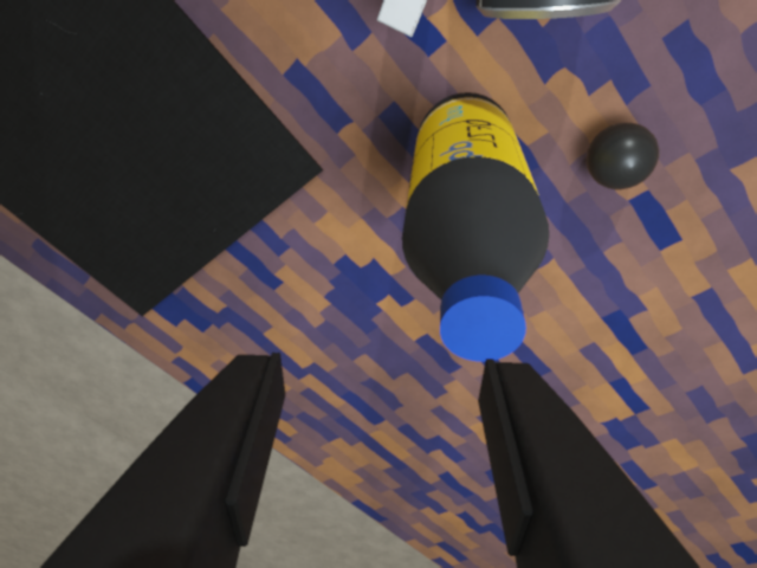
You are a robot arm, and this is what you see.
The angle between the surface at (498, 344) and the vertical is 90°.
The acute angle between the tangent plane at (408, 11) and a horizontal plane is 0°.
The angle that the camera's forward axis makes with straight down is 35°.
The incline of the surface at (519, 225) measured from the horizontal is 64°.
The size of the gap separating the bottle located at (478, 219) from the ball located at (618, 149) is 1.8 inches.
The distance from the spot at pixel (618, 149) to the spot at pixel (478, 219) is 6.3 inches.
